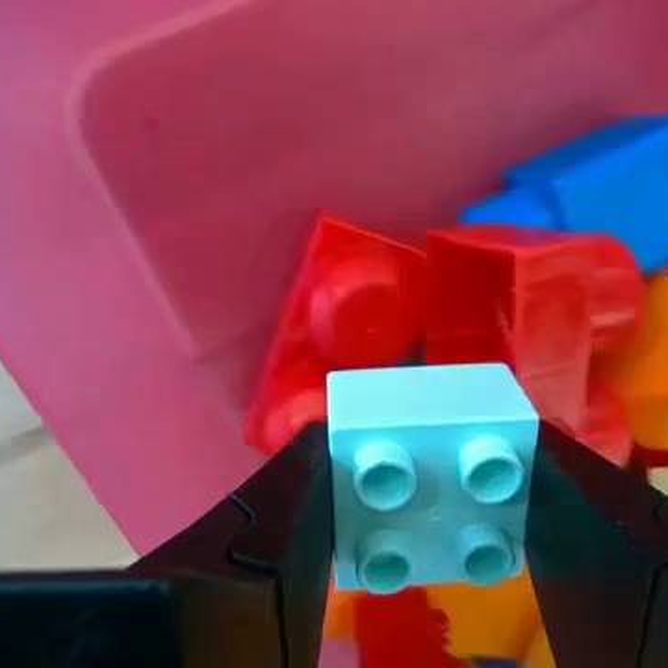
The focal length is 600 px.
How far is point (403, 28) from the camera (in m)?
0.15
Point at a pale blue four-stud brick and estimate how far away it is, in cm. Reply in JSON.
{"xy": [435, 472], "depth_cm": 9.0}
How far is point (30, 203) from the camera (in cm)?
14.8
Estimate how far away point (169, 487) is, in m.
0.18
